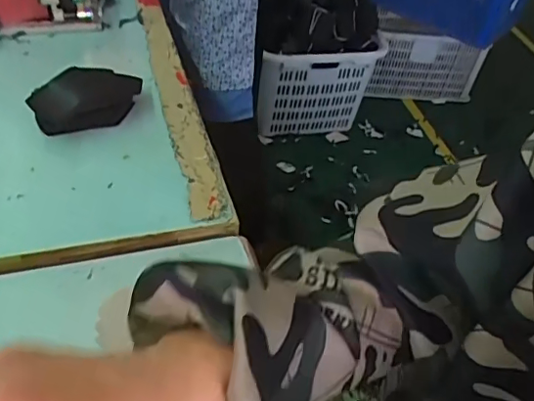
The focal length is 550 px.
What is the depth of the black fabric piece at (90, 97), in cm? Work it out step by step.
Edges: (25, 100), (142, 82)
True size ≈ 18.3 cm
Apparent size = √((142 − 25)² + (100 − 82)²) = 118 px
Depth = focal length × true size / apparent size = 550 × 18.3 / 118 = 85.3 cm
